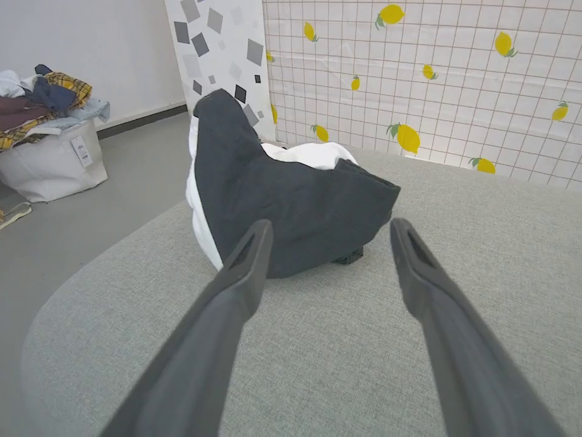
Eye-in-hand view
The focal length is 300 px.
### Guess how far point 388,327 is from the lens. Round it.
23 centimeters

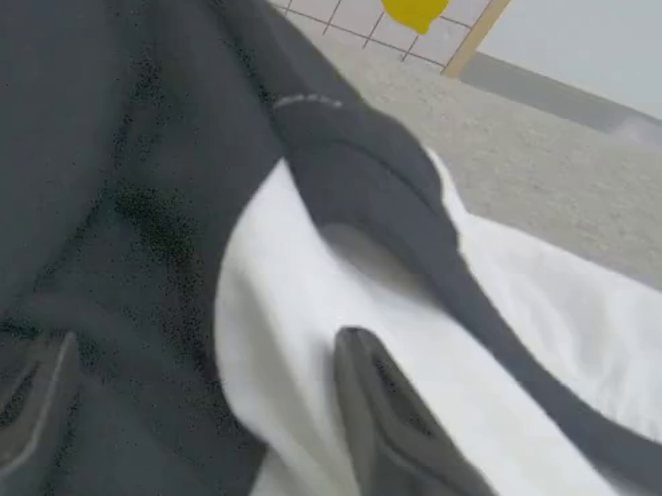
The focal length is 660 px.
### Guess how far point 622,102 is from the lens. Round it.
106 centimeters

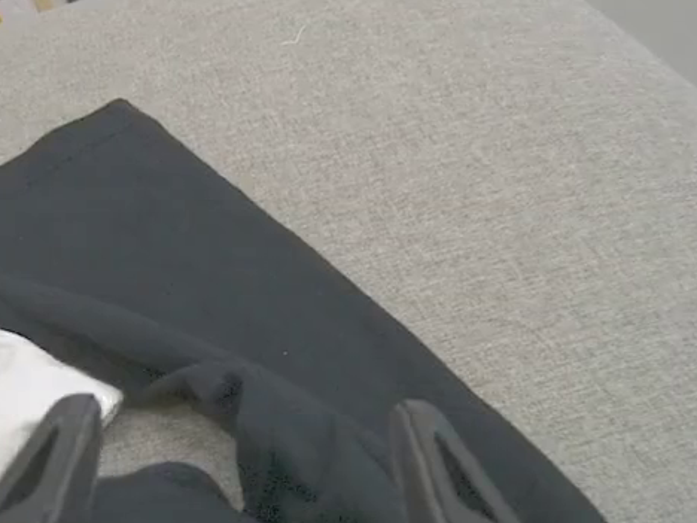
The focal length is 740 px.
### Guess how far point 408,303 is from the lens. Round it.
21 centimeters

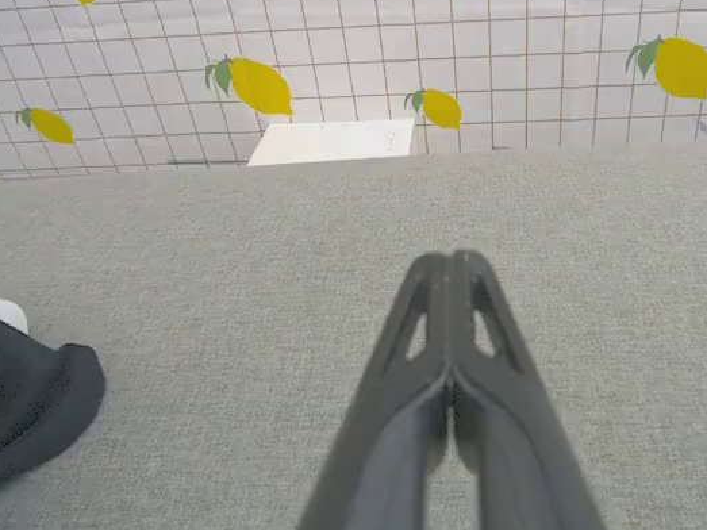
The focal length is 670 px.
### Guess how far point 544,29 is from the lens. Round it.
81 centimeters

